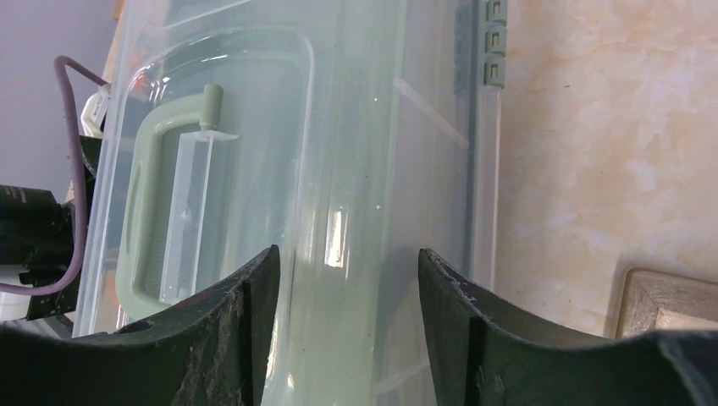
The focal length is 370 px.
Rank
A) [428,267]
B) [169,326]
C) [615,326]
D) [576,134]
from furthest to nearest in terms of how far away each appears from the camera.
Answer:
[576,134]
[615,326]
[428,267]
[169,326]

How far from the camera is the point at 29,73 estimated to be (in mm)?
632

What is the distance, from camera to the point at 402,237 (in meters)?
0.151

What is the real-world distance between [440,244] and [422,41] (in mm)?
92

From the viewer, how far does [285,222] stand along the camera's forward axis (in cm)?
16.9

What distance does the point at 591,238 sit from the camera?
27.3 cm

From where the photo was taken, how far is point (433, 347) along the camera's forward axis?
0.117m

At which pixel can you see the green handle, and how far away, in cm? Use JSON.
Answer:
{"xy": [144, 220], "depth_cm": 19.0}

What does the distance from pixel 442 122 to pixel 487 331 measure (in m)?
0.121

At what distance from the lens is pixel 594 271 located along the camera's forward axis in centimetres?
26.9

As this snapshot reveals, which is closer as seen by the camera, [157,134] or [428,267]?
[428,267]

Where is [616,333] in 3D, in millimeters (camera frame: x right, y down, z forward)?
(178, 89, 250)

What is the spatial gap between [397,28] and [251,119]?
0.081 meters

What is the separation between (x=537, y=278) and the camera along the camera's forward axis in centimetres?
28.6

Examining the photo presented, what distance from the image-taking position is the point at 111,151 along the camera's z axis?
0.216 meters

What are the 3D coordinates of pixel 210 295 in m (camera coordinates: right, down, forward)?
(-0.039, 0.023, 0.094)

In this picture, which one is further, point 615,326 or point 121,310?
point 615,326

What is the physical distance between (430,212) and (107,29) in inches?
32.85
